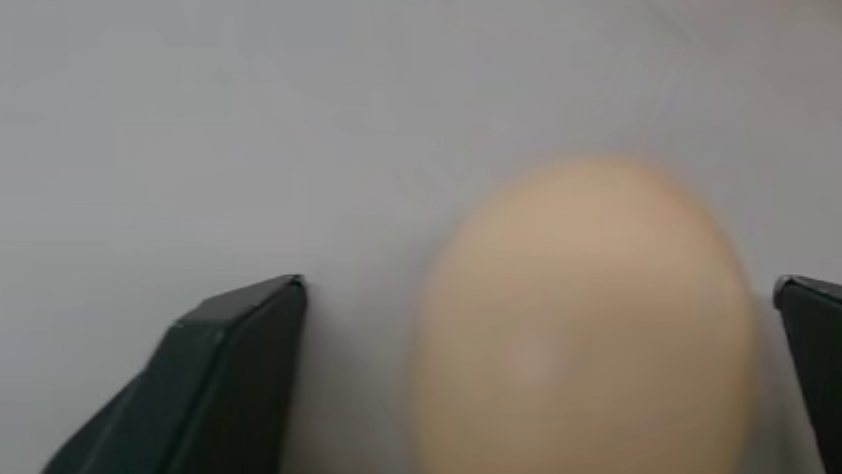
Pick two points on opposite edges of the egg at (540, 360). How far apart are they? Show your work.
Real span ≈ 4.1 cm
Edges: (415, 340), (756, 395)
Span in the image = √((756 − 415)² + (395 − 340)²) = 345 px
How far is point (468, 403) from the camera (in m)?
0.079
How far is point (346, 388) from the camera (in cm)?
9.4
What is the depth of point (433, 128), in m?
0.113
